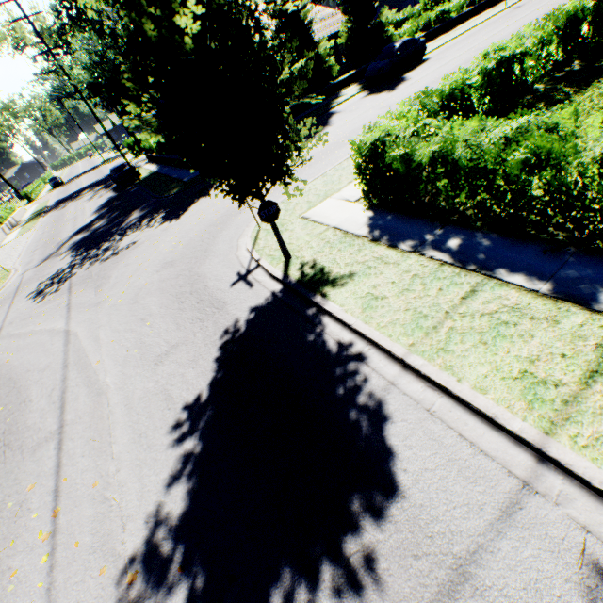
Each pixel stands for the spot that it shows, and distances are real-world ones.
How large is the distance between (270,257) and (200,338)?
2.78m

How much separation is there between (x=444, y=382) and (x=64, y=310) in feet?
39.7

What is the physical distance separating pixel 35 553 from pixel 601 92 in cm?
1589

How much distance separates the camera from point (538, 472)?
305 centimetres

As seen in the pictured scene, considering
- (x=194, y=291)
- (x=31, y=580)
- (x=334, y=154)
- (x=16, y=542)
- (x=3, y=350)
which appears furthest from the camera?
(x=334, y=154)

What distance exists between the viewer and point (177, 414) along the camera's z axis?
207 inches

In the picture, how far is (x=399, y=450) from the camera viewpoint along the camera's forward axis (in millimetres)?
3639

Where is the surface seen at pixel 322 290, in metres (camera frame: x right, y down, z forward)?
(0.44, -0.22, 6.21)

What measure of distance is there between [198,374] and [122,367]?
232cm

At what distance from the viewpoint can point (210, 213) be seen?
503 inches

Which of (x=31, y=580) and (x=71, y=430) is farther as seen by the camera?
(x=71, y=430)

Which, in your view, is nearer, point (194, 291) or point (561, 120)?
point (561, 120)

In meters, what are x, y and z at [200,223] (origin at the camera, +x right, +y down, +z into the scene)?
(-4.12, -3.16, 12.25)

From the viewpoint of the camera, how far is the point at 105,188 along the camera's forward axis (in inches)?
1203

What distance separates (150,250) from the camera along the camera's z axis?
39.4 feet

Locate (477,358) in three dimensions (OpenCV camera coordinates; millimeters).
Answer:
(2343, 760, 4020)

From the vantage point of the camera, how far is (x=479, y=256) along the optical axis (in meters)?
5.38

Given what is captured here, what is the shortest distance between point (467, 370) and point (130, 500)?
199 inches

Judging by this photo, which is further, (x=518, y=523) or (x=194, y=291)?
(x=194, y=291)

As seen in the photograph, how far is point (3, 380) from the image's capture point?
834 cm

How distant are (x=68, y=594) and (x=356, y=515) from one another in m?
3.74

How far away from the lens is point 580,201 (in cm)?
433

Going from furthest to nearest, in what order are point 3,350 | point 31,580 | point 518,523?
1. point 3,350
2. point 31,580
3. point 518,523
